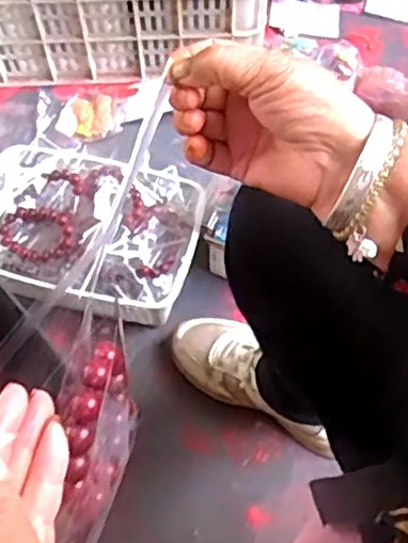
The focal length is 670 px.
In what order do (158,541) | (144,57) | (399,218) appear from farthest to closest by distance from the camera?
1. (144,57)
2. (158,541)
3. (399,218)

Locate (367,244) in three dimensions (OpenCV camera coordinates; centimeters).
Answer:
(8.1, -1.4, 33.3)

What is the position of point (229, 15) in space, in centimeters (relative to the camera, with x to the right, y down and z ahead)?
(3.9, -40.1, 100.0)

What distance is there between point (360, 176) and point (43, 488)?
19.1cm

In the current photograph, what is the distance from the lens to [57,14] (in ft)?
3.220

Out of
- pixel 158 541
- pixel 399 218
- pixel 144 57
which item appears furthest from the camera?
pixel 144 57

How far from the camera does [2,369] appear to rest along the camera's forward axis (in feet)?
2.822

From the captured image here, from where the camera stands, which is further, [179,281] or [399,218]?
[179,281]

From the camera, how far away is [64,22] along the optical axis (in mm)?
997

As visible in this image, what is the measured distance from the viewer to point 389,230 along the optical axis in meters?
0.330

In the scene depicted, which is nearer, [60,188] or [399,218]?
[399,218]

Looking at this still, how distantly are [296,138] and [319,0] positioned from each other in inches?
39.59

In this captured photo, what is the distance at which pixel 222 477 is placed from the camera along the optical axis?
0.824 m

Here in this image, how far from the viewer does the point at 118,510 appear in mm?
811

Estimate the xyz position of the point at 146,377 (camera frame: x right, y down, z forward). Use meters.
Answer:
(-0.073, 0.130, 0.886)

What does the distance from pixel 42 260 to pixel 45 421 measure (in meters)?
0.547

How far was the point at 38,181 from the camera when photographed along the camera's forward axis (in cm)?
84.2

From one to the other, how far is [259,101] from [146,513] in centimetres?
60.5

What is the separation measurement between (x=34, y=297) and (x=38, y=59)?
424 millimetres

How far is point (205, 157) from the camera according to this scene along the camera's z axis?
0.371 meters

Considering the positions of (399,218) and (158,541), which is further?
(158,541)

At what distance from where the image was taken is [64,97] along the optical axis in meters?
1.090

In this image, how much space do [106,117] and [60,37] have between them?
0.481 feet
